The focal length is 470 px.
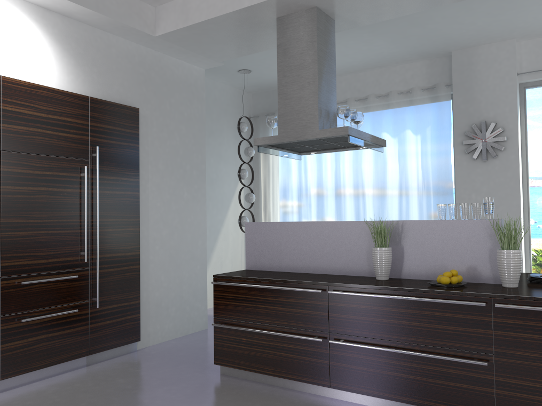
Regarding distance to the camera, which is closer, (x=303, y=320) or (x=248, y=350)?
(x=303, y=320)

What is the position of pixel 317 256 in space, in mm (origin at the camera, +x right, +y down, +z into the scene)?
(397, 457, 4049)

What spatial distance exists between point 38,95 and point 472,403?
401cm

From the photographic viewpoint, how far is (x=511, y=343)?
9.17 feet

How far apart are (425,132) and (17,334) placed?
5.35m

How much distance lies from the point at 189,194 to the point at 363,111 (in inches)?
119

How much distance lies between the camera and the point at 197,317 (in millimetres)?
5642

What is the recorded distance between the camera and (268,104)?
8009mm

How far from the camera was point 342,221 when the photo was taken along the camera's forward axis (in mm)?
3925

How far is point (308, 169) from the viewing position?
296 inches

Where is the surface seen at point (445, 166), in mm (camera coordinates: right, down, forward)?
(2319, -484, 6312)

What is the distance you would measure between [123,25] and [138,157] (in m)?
1.28

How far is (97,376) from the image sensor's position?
13.3ft

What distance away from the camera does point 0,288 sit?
3697 mm

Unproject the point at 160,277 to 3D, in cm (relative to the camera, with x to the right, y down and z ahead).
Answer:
(-121, 81, 517)

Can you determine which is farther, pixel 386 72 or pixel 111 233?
pixel 386 72

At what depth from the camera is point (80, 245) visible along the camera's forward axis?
14.1 ft

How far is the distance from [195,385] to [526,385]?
2.37 m

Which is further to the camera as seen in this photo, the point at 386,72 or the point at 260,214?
the point at 260,214

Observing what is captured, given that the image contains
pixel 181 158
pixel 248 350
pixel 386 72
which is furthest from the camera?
pixel 386 72

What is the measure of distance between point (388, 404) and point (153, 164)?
3.34 metres

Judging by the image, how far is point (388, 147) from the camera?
22.3ft

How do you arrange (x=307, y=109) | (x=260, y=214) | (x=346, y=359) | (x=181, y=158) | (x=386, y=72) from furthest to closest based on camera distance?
(x=260, y=214) > (x=386, y=72) > (x=181, y=158) > (x=307, y=109) > (x=346, y=359)
